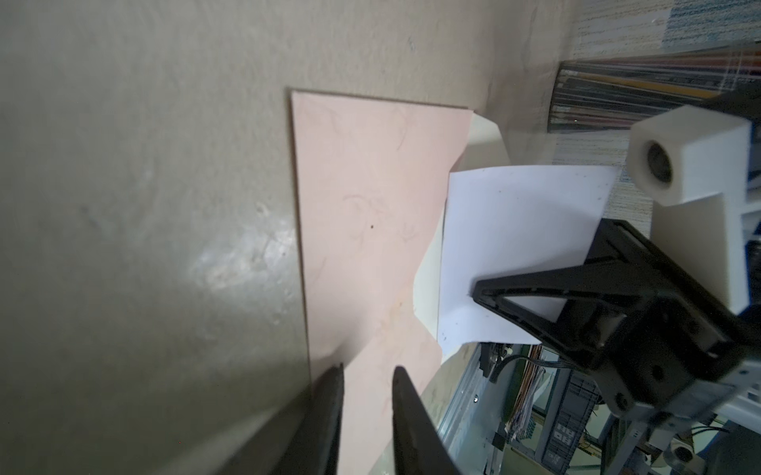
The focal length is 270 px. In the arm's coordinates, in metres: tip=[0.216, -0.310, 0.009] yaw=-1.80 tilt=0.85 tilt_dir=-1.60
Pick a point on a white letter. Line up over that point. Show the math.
White letter: pixel (515, 222)
Going straight down, the gripper lands at: (343, 368)
Gap right in the picture ≈ 0.105 m
Gap up in the picture ≈ 0.036 m
Picture right, in the arm's axes = (cos(yaw), sin(yaw)) = (cos(-1.80), sin(-1.80)) = (-0.227, -0.974)
Picture up, in the arm's axes = (-sin(yaw), cos(yaw)) = (0.974, -0.227)
Move = gap right · picture right + gap up · picture up = 0.105 · (-0.227, -0.974) + 0.036 · (0.974, -0.227) = (0.011, -0.110) m
New position = tip + move = (0.216, -0.310) + (0.011, -0.110) = (0.227, -0.420) m
Length of the move = √(0.011² + (-0.110)²) = 0.111 m
Already lined up (within 0.02 m)? 0.111 ≥ 0.02, so no
